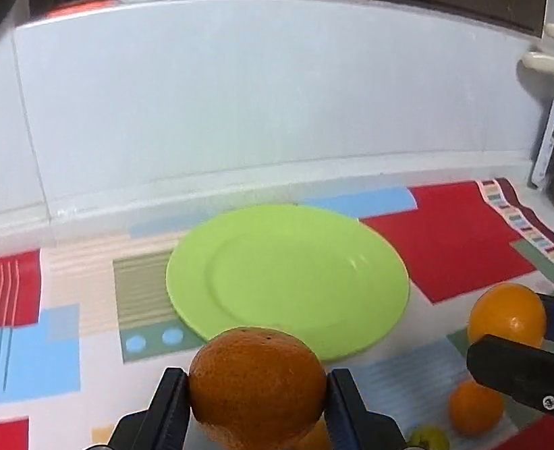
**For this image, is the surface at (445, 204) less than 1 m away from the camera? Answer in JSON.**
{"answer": true}

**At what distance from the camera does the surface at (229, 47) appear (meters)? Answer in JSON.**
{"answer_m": 0.375}

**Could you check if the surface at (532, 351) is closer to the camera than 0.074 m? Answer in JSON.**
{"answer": false}

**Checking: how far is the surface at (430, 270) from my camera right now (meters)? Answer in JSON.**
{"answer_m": 0.407}

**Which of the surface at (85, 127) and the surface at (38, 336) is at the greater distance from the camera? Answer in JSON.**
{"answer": "surface at (85, 127)"}

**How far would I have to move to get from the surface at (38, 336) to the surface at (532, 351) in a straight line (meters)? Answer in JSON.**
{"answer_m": 0.352}

